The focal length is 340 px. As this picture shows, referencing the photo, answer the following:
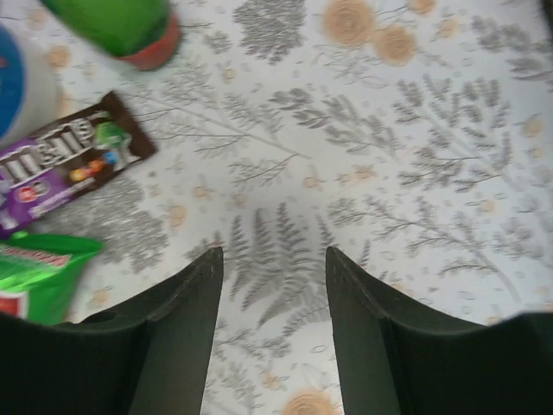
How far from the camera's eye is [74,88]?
279 mm

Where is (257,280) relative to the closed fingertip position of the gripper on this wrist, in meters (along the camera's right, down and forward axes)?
(-0.014, 0.036, 0.122)

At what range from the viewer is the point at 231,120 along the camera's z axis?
0.270 meters

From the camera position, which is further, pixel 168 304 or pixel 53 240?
pixel 53 240

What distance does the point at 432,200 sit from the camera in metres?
0.260

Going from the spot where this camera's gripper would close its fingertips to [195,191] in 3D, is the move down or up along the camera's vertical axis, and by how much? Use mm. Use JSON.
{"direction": "up", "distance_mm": 35}

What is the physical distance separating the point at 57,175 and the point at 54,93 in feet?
0.233

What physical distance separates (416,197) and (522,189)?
80 mm

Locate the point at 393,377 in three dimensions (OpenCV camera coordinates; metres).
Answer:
(0.022, 0.031, 0.063)

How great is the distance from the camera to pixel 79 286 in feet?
0.923

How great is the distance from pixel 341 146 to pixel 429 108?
0.073 m

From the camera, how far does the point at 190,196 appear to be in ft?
0.897

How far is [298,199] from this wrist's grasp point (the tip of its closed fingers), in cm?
12.3

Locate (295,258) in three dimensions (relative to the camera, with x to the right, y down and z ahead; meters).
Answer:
(0.014, 0.037, 0.268)

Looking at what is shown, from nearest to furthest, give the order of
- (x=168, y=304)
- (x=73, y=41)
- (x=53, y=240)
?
1. (x=168, y=304)
2. (x=53, y=240)
3. (x=73, y=41)

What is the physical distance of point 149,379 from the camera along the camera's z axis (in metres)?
0.065

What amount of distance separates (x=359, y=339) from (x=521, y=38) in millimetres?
284

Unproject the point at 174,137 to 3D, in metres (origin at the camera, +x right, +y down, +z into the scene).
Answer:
(-0.083, -0.059, 0.274)

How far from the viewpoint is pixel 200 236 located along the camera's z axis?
0.273 meters

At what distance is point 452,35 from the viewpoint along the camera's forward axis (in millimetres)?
257

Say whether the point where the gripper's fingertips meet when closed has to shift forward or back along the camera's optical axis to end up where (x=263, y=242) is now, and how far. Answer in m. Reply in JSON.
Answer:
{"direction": "forward", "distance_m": 0.121}

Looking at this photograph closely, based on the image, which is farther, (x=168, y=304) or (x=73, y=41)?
(x=73, y=41)

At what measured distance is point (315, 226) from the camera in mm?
267

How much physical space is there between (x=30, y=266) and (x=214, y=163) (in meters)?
0.147

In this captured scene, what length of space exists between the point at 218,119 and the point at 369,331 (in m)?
0.227

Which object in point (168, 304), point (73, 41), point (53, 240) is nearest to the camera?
point (168, 304)

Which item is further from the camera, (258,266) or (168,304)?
(258,266)
